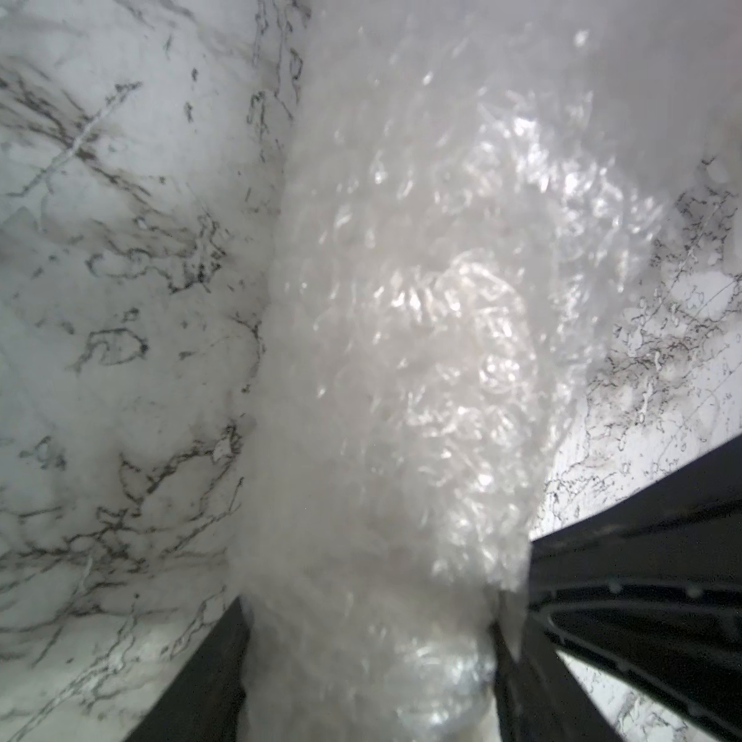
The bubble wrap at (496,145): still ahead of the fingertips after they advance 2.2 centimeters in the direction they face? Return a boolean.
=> False
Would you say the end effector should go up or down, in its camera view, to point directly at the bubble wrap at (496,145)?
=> up
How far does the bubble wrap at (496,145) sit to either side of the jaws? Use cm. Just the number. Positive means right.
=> 2.1
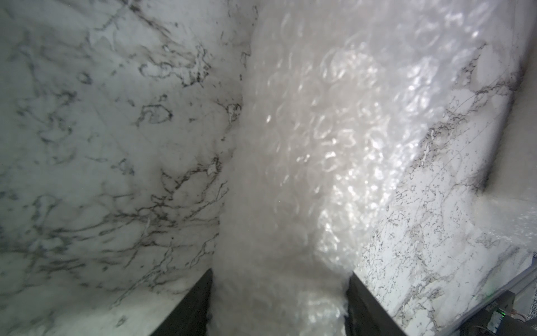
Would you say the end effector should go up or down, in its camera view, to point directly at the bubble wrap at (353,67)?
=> up
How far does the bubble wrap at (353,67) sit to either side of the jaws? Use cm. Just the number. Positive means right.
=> 2.4
